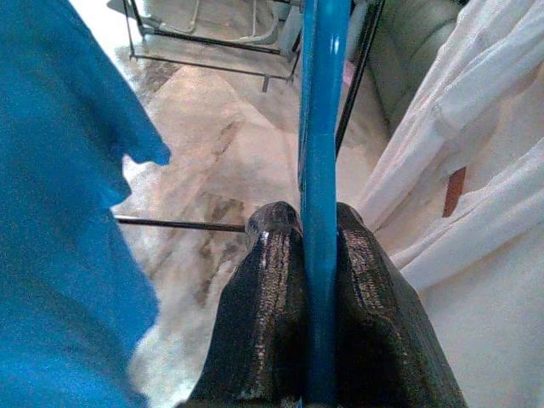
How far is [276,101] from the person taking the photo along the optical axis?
3.867 feet

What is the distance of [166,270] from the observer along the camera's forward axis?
803 mm

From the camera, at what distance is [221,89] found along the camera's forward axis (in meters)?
1.150

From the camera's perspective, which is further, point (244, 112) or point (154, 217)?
point (244, 112)

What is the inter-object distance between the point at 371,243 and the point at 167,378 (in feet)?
2.424

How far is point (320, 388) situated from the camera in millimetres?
65

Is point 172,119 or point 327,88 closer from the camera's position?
point 327,88

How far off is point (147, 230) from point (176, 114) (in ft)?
1.303

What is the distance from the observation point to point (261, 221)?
78 millimetres

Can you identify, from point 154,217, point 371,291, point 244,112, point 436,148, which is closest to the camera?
point 371,291

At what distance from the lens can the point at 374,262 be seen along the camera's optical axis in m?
0.066

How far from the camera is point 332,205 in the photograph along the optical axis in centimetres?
7.3

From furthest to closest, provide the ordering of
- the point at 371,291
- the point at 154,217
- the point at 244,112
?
the point at 244,112 → the point at 154,217 → the point at 371,291

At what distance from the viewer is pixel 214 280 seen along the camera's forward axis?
81.6 centimetres

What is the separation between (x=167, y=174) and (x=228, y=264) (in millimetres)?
304

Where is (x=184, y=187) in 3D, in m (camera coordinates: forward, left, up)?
(0.931, 0.235, 0.035)

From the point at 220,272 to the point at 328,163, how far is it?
31.03 inches

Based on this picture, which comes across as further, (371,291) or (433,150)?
(433,150)

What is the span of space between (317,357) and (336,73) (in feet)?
0.184

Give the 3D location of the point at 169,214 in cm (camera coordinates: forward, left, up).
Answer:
(88.1, 25.9, -3.7)

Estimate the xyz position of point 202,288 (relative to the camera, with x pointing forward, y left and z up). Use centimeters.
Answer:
(80.0, 15.9, -20.4)

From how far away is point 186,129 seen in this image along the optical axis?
1.035 m

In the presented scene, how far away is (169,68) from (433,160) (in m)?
1.028
